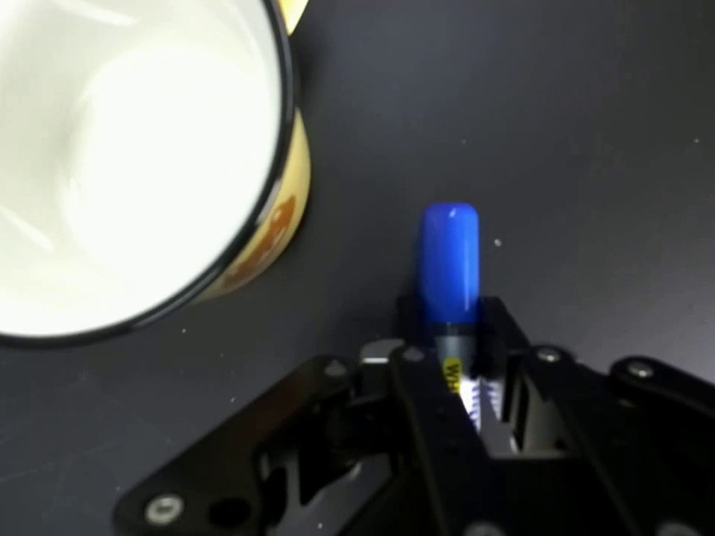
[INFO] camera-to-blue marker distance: 0.166 m
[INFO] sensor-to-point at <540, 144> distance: 0.188 m
